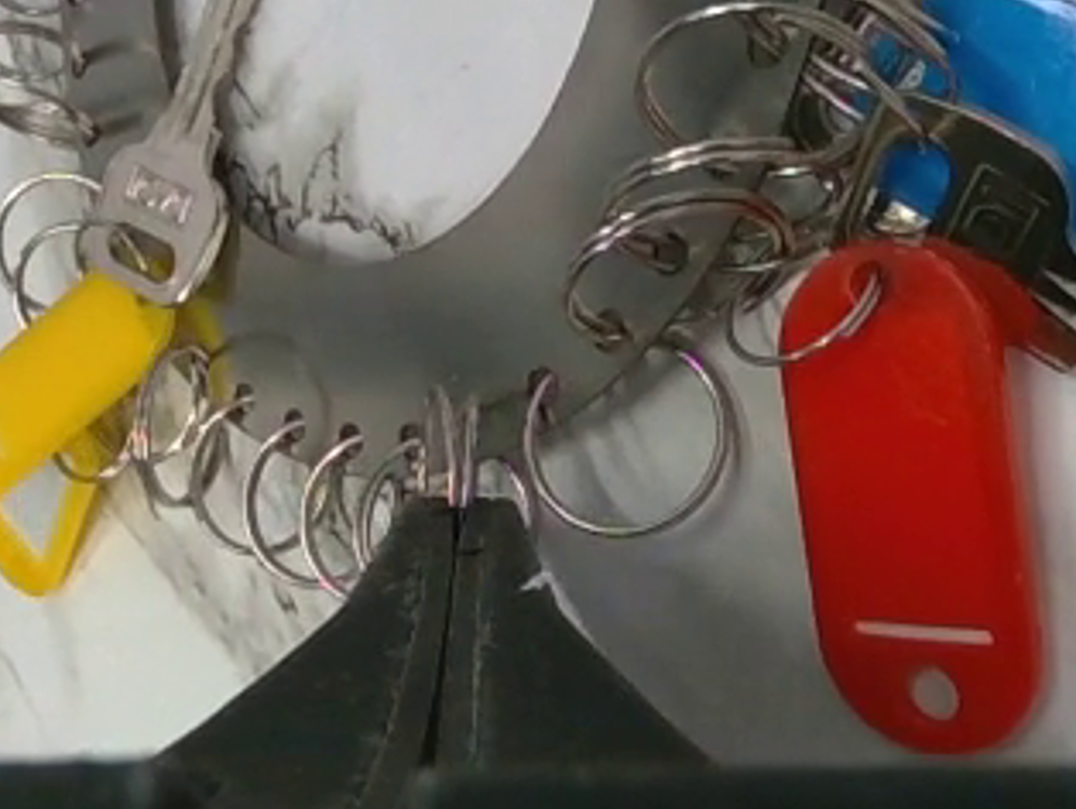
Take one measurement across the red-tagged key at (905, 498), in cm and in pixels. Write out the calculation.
True span: about 2.1 cm
Endpoints: (801, 500), (1024, 497)
Apparent span = sqrt((1024 - 801)^2 + (500 - 497)^2) = 223 px
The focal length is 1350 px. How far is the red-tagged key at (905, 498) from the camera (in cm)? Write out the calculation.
Distance = focal length * true span / apparent span = 1350 * 2.1 / 223 = 12.7 cm
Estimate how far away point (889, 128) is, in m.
0.122
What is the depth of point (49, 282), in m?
0.225
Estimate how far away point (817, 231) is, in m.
0.128
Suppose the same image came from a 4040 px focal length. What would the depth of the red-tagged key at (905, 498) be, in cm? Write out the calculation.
Distance = focal length * true span / apparent span = 4040 * 2.1 / 223 = 38.0 cm
